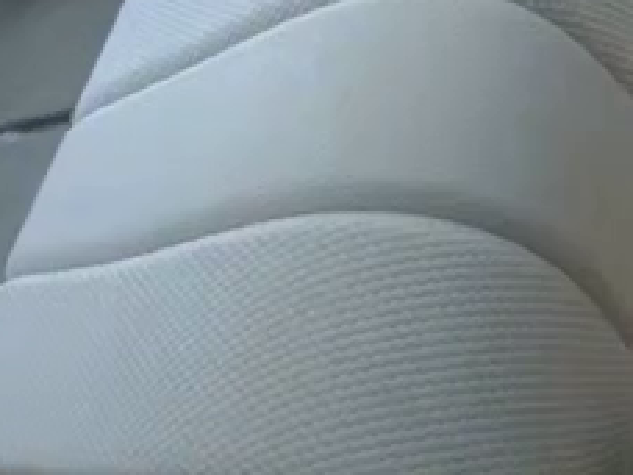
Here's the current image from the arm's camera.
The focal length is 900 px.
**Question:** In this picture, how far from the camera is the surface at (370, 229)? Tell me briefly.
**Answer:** Around 86 millimetres.

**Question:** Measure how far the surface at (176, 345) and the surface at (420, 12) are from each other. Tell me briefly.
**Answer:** My estimate is 42 millimetres.

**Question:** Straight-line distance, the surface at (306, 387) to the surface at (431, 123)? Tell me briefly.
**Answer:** Around 28 millimetres.

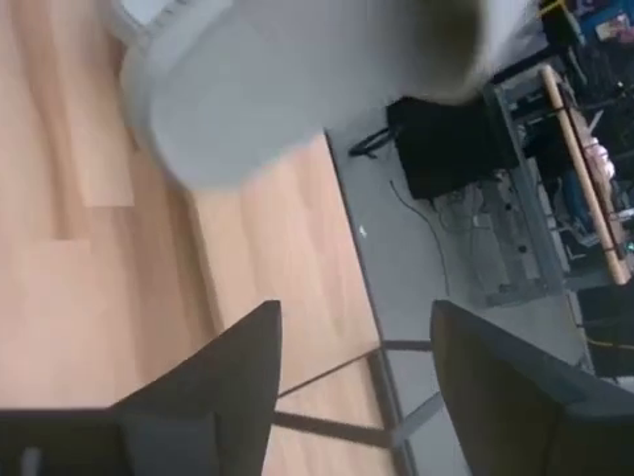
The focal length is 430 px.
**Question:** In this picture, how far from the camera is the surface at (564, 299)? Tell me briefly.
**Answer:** Around 3851 millimetres.

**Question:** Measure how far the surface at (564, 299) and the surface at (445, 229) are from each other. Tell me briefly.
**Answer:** My estimate is 2046 millimetres.

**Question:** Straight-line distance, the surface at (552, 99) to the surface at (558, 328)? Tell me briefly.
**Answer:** Around 2155 millimetres.

